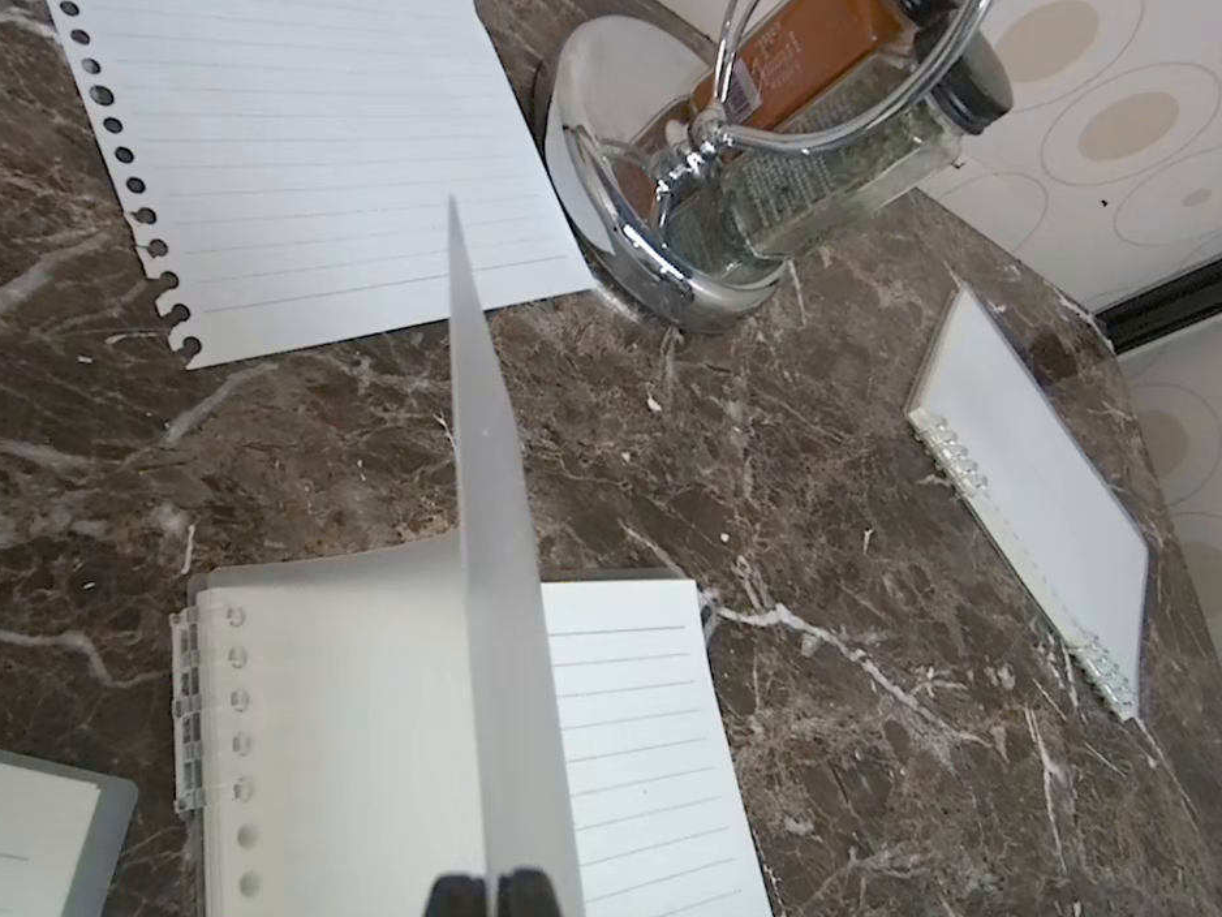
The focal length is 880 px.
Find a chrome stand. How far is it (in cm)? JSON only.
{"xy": [618, 72], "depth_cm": 38.8}
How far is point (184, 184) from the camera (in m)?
0.261
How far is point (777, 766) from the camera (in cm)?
32.0
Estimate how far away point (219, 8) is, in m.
0.292
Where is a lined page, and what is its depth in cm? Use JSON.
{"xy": [262, 7], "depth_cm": 30.4}
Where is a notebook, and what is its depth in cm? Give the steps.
Position in the image: (992, 430)
Endpoints: (932, 343), (1139, 643)
Size in pixels = √((1139 - 932)² + (643 - 343)²) = 364 px
Actual size ≈ 21.5 cm
Depth = focal length × actual size / size in pixels = 880 × 21.5 / 364 = 52.0 cm
